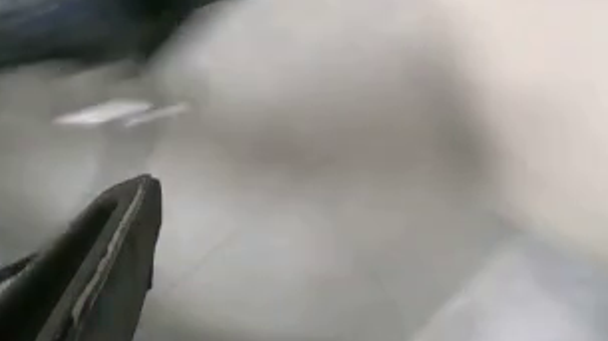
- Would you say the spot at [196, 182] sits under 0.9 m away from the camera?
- Yes.
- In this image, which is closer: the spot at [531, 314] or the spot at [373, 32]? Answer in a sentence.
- The nearer to the camera, of the spot at [531, 314] and the spot at [373, 32], is the spot at [373, 32].
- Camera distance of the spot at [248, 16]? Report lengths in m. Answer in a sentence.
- The spot at [248, 16] appears at a camera distance of 0.626 m.
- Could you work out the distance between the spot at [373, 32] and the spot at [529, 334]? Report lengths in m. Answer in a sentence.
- The segment joining the spot at [373, 32] and the spot at [529, 334] has a length of 0.525 m.
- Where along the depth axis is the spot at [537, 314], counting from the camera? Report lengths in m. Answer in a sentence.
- Looking through the camera, the spot at [537, 314] is about 0.935 m away.
